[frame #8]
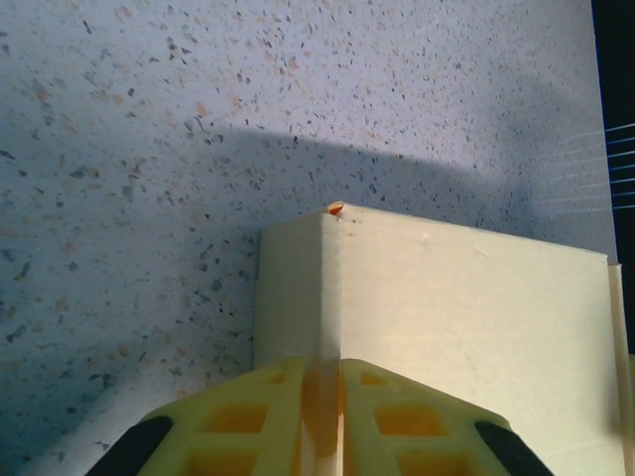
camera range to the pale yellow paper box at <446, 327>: 4.7 inches.
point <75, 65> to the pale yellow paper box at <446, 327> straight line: 4.9 inches.
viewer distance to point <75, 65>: 3.7 inches.
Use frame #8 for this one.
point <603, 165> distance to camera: 19.0 inches.
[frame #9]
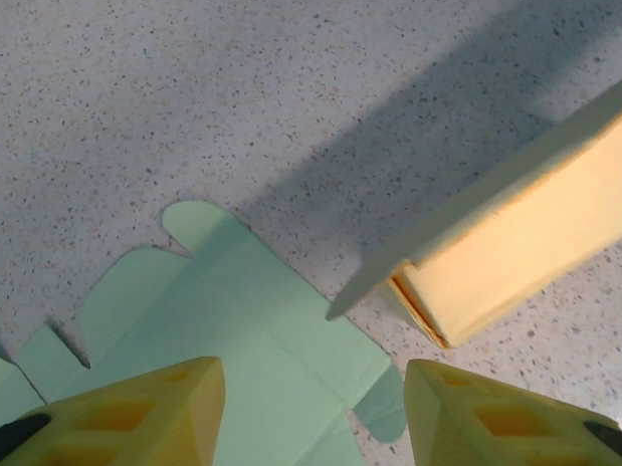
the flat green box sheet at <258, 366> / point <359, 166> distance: 5.7 inches.
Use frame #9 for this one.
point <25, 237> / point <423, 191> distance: 11.6 inches.
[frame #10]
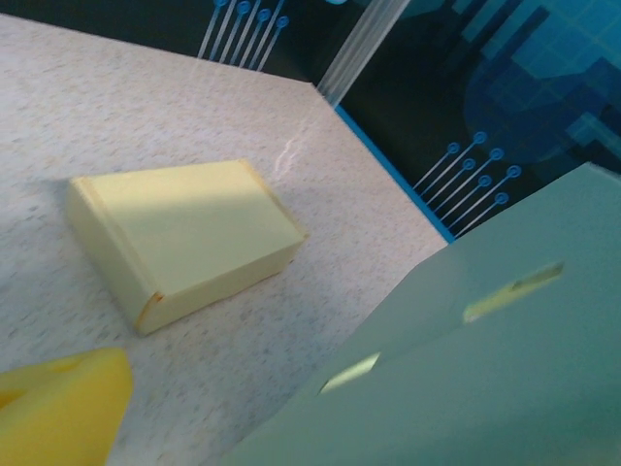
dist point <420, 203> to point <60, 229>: 20.9 inches.
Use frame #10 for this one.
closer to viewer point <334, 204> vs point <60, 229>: Point <60, 229>.
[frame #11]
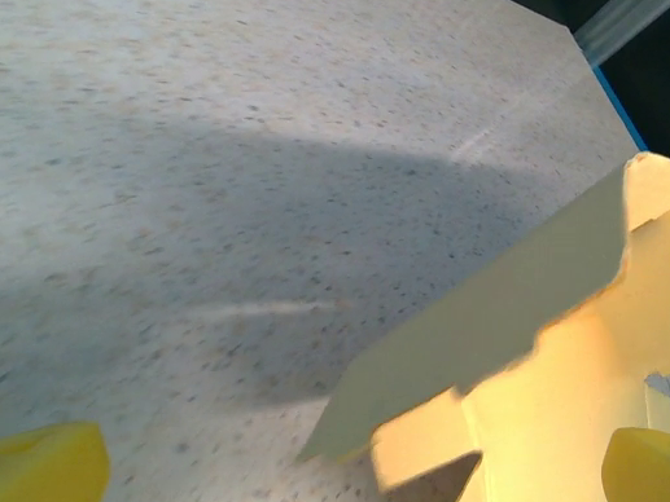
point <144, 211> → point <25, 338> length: 2.7 inches.
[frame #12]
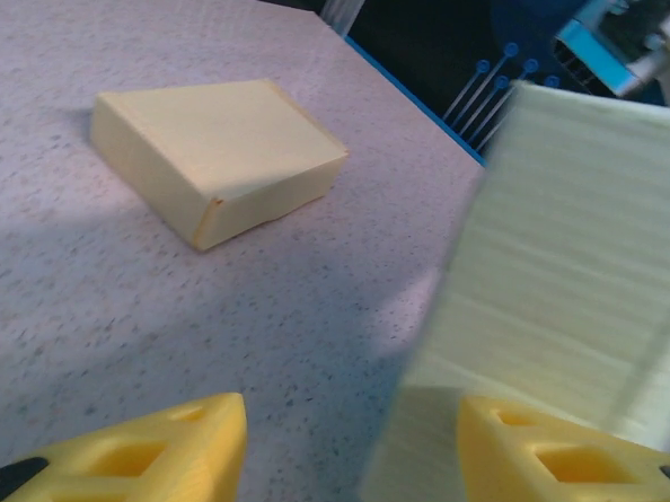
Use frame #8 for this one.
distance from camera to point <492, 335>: 5.4 inches.
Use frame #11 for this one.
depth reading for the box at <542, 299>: 3.4 inches.
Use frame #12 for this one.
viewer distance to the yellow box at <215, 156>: 10.8 inches.
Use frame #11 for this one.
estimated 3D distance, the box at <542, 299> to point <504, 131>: 14.6 inches.
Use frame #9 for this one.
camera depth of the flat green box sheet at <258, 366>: 9.6 inches.
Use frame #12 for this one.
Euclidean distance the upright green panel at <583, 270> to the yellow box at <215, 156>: 9.3 inches.
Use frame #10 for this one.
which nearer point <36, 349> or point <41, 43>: Point <36, 349>.
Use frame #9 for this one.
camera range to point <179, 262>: 10.5 inches.
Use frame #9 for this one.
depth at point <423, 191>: 9.9 inches.
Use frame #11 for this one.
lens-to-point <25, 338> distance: 6.7 inches.
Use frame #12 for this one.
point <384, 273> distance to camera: 13.6 inches.
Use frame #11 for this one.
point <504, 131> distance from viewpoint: 16.7 inches.
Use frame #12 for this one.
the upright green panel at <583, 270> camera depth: 3.2 inches.
